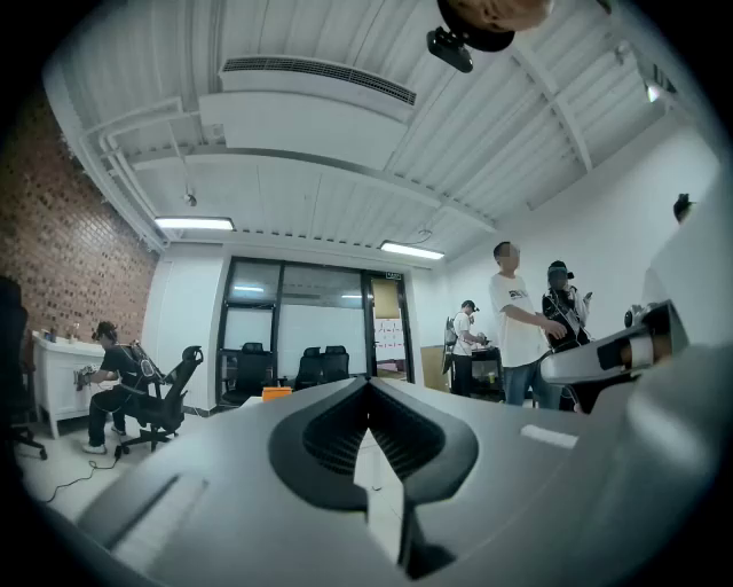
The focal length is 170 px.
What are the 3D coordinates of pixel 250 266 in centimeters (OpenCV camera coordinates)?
(-213.5, -47.9, 285.7)

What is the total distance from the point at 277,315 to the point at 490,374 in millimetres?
3671

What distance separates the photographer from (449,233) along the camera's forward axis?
2.854 metres

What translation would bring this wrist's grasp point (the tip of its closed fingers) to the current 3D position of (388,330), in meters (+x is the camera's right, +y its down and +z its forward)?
(0.476, 0.727, 3.306)

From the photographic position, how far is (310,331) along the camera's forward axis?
2.898 meters

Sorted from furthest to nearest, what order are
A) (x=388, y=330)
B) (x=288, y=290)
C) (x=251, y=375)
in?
1. (x=388, y=330)
2. (x=288, y=290)
3. (x=251, y=375)

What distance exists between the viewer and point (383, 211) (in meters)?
2.415

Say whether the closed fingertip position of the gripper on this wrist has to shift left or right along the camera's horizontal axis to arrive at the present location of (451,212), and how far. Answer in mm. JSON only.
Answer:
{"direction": "right", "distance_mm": 1206}

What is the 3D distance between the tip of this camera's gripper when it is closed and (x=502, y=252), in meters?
1.654

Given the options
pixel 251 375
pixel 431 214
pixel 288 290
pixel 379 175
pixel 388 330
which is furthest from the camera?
pixel 388 330

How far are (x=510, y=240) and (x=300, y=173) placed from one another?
10.755 ft

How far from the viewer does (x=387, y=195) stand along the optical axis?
83.28 inches

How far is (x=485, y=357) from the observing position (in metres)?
2.172

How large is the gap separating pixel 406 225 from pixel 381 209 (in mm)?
572

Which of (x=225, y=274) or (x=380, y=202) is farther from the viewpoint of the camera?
(x=225, y=274)

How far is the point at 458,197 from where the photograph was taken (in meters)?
2.118

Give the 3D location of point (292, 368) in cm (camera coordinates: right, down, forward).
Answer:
(-119.0, 126.1, 258.9)

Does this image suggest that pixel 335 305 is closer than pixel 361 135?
No

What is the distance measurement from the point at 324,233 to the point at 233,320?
2.162m

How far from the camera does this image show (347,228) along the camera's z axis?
2764 millimetres

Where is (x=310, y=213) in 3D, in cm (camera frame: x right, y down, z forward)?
(-80.0, -116.7, 237.3)

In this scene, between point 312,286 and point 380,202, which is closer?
point 380,202

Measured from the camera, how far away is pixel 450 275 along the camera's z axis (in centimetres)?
355.8

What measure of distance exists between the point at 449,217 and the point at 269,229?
295.9 centimetres

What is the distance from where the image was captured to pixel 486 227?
2.422 meters

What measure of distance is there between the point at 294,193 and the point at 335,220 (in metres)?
0.758

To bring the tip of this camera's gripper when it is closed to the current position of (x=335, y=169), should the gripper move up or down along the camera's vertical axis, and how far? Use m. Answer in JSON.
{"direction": "up", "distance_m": 1.292}
